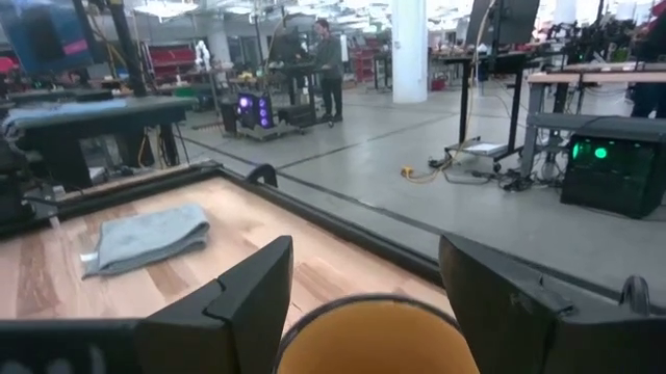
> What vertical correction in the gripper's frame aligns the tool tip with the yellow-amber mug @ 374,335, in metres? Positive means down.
0.108
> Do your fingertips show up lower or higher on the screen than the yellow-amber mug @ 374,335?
higher
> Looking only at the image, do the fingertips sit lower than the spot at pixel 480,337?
no
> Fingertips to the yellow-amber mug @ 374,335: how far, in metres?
0.131
